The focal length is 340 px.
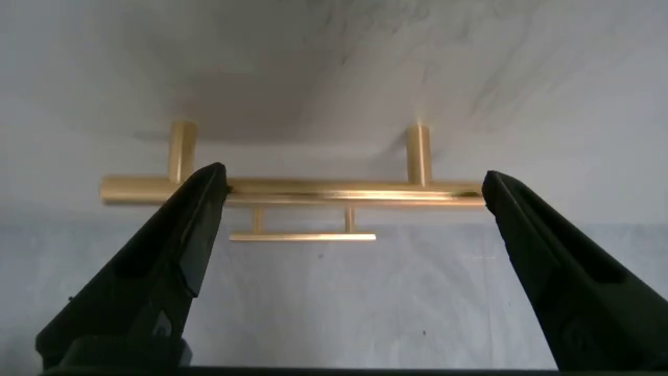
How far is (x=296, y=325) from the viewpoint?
49.6 cm

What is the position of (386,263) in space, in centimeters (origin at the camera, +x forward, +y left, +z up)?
(50.8, -8.2, -11.4)

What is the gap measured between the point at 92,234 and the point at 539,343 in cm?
70.8

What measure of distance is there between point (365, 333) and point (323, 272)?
4.32 inches

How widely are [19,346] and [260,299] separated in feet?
1.127

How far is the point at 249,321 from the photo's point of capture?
49.4cm

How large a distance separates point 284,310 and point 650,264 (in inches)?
22.41

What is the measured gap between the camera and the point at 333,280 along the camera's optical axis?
503 mm

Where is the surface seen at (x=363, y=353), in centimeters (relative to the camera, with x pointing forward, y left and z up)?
(49.8, -4.7, -24.4)

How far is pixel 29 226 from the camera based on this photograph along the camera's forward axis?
1.668ft

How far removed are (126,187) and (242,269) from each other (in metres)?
0.382

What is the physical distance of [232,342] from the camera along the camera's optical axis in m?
0.491

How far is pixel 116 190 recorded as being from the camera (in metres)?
0.142

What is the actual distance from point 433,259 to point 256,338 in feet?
0.939

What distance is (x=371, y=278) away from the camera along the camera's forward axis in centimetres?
50.5

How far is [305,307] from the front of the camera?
498 mm

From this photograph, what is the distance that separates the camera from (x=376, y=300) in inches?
19.79

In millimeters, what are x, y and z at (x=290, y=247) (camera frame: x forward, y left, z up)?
(506, 61, -88)
